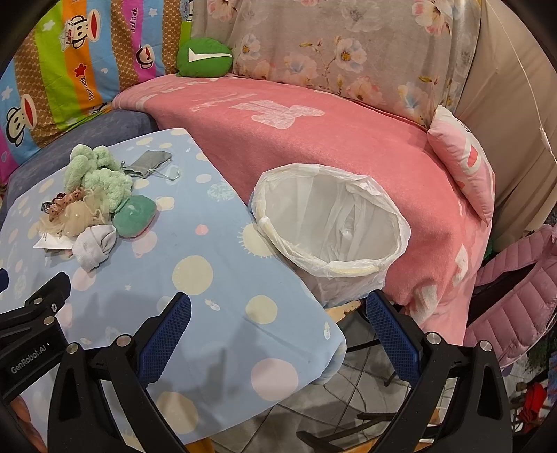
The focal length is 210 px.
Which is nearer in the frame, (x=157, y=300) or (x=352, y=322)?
(x=157, y=300)

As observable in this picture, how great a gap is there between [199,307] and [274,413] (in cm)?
78.6

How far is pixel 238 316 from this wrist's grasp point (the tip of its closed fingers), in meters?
0.115

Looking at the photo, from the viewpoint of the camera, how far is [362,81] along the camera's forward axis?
0.763m

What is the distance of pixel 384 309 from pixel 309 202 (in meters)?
0.389

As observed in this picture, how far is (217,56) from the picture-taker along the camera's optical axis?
3.053 ft

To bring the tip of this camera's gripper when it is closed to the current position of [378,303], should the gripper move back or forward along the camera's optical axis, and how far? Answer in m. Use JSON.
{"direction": "back", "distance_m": 0.034}

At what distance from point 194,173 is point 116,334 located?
310 mm

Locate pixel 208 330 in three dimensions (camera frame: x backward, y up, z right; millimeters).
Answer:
(-204, -101, -76)

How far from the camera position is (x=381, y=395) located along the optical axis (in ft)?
2.375

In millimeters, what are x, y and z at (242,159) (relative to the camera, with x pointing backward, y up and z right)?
(-524, 191, -95)

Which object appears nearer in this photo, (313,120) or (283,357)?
(283,357)

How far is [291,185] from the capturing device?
421mm

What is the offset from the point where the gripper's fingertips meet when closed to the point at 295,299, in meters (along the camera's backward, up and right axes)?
(-0.114, -0.040, 0.017)

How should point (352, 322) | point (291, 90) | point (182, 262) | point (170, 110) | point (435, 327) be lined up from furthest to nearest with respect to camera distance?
point (352, 322), point (291, 90), point (170, 110), point (435, 327), point (182, 262)

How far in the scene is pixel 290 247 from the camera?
0.266 m

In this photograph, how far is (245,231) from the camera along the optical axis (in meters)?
0.300

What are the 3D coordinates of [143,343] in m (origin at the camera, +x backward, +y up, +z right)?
(-0.062, -0.041, -0.052)

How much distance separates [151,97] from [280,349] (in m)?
0.975

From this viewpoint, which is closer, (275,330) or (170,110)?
(275,330)

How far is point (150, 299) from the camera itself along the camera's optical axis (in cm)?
21.2

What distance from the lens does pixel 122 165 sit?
375 mm

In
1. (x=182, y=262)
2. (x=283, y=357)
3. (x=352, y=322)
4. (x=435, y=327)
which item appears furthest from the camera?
(x=352, y=322)

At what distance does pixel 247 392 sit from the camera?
0.167 metres

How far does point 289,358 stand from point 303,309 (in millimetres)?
60

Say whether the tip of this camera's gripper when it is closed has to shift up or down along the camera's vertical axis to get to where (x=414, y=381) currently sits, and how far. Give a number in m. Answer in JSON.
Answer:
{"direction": "down", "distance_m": 0.018}

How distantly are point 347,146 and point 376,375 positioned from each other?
3.261 feet
